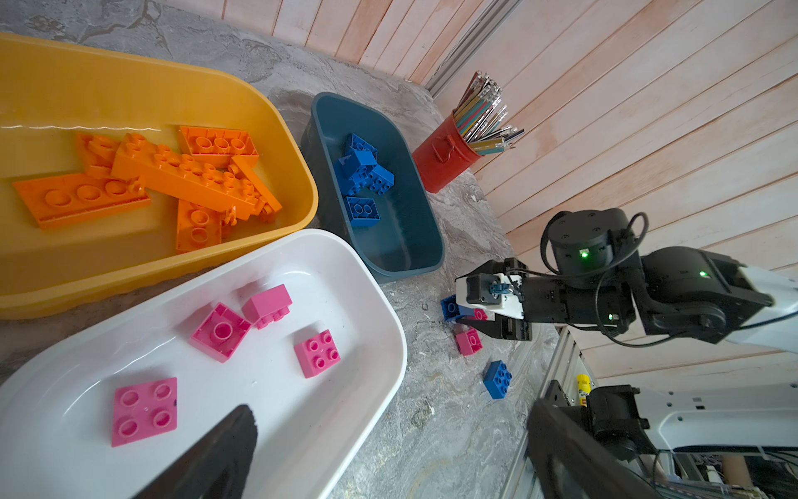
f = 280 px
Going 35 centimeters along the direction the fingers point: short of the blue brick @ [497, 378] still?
No
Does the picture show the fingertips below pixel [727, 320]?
Yes
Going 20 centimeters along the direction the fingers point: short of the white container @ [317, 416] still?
No
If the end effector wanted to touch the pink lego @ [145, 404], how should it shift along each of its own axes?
15.9 centimeters left / 7.5 centimeters down / 6.3 centimeters forward
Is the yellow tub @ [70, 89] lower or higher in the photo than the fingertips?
Higher
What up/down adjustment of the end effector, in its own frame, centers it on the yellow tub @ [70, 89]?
9.9 centimeters up
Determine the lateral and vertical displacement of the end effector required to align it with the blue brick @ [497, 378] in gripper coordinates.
16.8 centimeters right / 26.4 centimeters down
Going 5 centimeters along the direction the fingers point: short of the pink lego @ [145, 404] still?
Yes
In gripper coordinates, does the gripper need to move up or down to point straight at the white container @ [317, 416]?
Down
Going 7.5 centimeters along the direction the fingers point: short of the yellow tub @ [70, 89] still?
Yes
